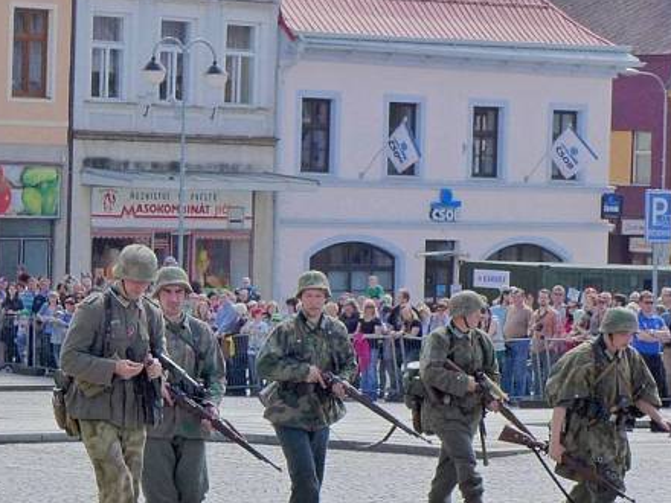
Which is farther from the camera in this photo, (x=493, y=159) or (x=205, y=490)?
(x=493, y=159)

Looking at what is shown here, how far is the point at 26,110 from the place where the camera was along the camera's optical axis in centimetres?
4890

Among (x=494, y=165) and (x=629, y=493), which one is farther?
(x=494, y=165)

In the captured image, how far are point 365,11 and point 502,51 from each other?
10.9 feet

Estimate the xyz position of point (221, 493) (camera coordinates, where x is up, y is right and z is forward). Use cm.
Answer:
(-194, -91, 2051)

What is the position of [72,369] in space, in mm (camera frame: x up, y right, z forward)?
(-648, -1442, 13976)

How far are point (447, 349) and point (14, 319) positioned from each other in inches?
876

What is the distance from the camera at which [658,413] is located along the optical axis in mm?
16351

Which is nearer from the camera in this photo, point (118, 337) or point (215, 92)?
point (118, 337)

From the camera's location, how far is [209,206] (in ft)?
166

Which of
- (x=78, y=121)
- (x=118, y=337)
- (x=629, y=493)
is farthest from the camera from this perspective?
(x=78, y=121)

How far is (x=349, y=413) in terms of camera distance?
3223cm

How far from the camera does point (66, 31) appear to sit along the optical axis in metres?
49.4

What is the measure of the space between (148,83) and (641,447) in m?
21.6

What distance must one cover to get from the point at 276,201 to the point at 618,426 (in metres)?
35.5

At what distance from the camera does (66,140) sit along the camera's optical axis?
4930cm

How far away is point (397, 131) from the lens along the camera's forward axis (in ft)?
178

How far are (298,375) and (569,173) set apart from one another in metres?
41.9

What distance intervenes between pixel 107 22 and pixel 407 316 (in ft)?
57.1

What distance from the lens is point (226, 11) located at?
170 feet

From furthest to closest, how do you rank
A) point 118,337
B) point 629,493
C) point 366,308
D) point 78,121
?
point 78,121 > point 366,308 > point 629,493 > point 118,337

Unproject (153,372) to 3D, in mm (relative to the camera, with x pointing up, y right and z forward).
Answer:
(-670, -1006, 14088)

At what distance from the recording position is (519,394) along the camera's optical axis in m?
34.7
